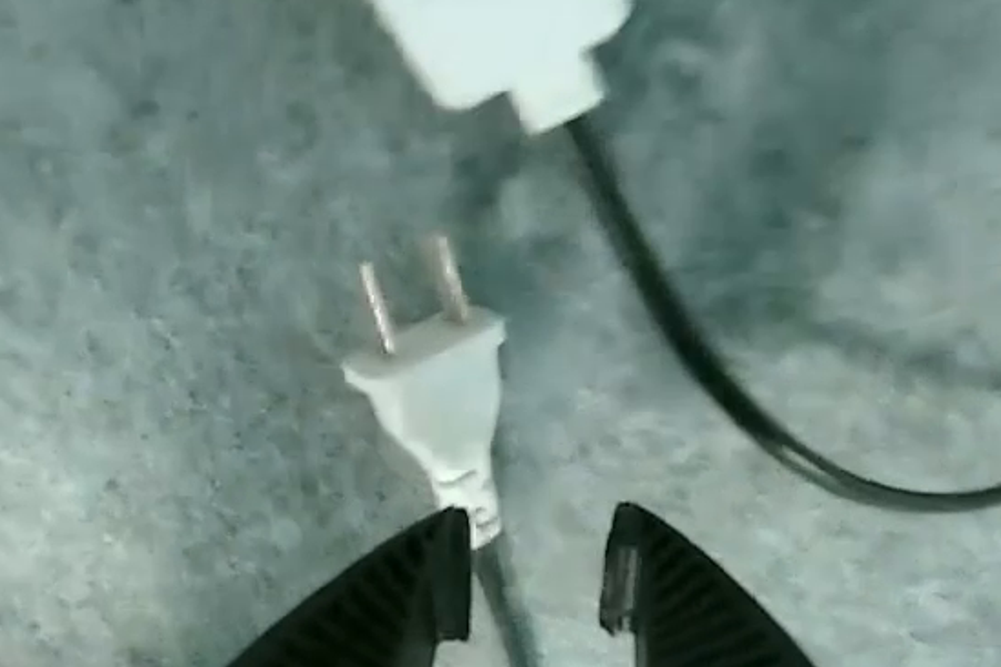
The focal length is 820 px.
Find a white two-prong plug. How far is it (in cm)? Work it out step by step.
Pixel: (429, 381)
Endpoints: (386, 431), (497, 354)
Size in pixels = sqrt((497 - 386)^2 + (431 - 354)^2) = 135 px
Actual size ≈ 2.2 cm
Distance = focal length * actual size / size in pixels = 820 * 2.2 / 135 = 13.4 cm
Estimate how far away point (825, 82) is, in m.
0.121
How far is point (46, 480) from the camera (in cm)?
14.0
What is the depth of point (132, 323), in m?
0.131
